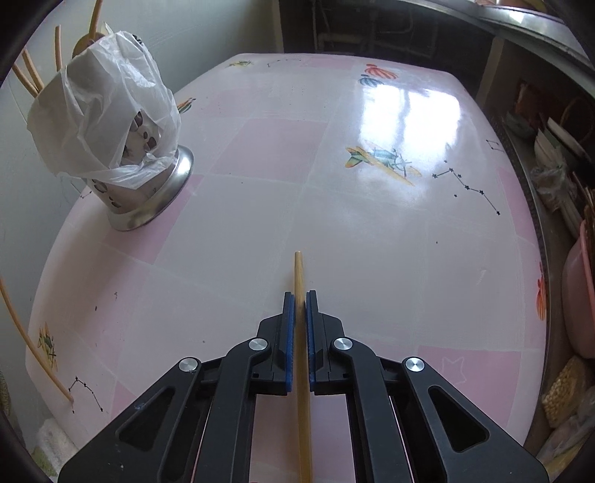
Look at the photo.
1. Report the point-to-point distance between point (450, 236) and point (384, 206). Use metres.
0.057 meters
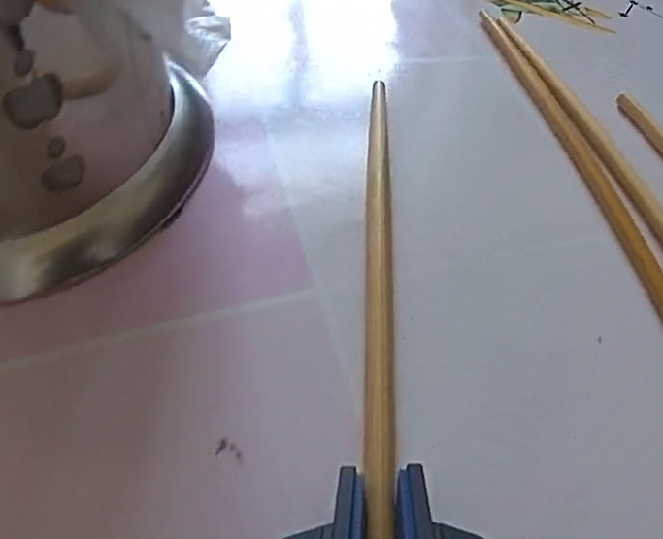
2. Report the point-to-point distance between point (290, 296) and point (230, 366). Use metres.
0.026 meters
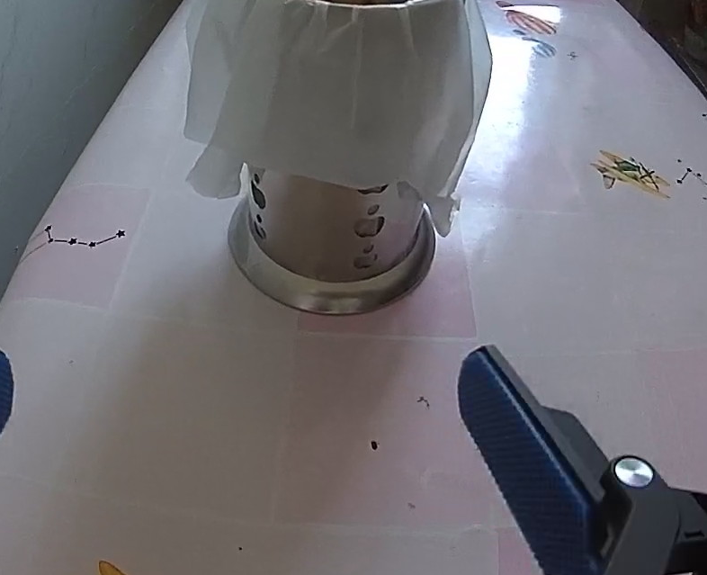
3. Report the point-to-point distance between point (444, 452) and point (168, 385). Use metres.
0.135 meters
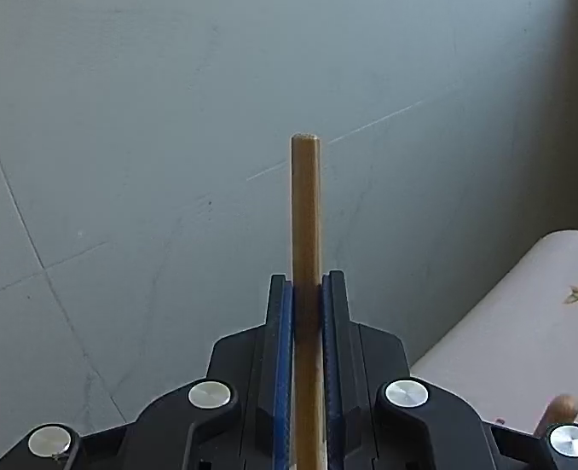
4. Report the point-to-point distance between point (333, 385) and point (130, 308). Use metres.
0.467 meters
